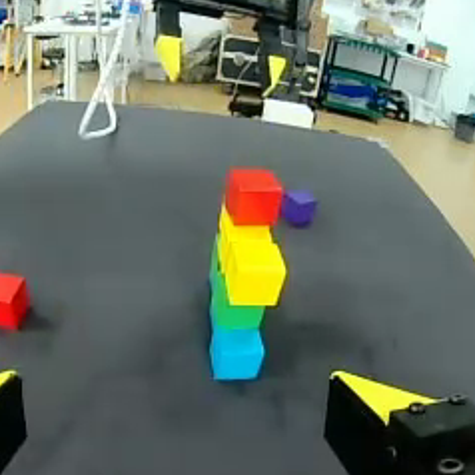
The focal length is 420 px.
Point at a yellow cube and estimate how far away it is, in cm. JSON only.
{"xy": [254, 274], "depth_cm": 25.3}
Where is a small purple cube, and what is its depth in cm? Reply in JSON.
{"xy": [300, 204], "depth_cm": 45.9}
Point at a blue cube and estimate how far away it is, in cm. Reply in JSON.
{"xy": [238, 354], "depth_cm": 27.2}
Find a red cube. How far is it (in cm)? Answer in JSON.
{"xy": [2, 300], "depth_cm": 28.2}
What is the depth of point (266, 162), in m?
0.610
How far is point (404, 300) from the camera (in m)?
0.376
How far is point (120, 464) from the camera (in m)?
0.220
